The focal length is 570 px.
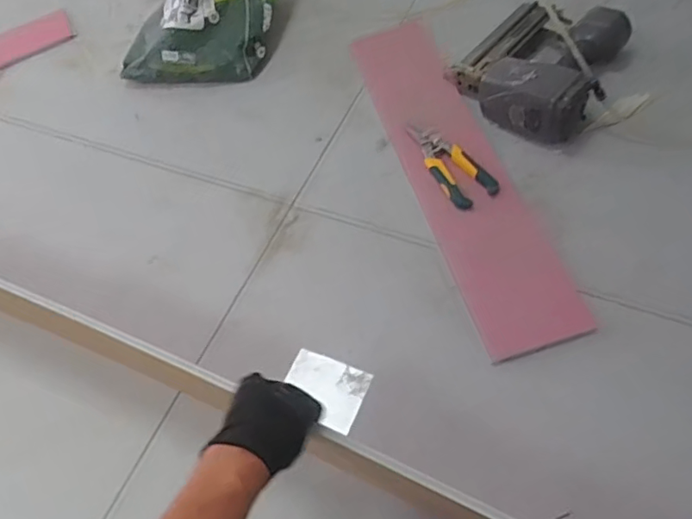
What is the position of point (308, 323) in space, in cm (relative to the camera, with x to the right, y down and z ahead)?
(-5.3, 9.1, 79.9)

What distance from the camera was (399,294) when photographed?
2.575 feet

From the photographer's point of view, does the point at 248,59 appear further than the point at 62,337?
Yes

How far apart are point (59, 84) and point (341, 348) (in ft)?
2.598

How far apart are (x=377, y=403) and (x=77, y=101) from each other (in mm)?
804

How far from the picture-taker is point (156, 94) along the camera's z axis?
1.059 metres

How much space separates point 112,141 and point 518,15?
0.742 m

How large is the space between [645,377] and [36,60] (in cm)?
124.0

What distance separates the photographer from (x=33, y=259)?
0.884 metres

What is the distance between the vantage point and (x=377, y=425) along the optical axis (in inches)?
29.09

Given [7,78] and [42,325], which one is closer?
[42,325]

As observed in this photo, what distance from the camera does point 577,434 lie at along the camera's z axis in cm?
76.3

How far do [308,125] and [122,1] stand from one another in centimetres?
55.2

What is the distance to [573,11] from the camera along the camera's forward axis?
98.3cm

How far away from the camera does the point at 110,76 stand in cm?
110.1

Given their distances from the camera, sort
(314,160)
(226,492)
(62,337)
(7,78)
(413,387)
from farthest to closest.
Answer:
1. (7,78)
2. (314,160)
3. (62,337)
4. (413,387)
5. (226,492)

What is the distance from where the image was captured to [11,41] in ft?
3.957

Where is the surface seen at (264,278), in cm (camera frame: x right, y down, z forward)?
(-12.1, 2.9, 84.6)

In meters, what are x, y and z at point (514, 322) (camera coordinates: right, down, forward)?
(0.222, 0.083, 0.750)

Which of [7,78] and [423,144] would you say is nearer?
[423,144]

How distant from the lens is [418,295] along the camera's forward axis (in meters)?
0.785

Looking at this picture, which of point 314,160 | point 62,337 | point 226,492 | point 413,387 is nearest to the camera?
point 226,492

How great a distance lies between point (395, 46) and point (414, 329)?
491 millimetres
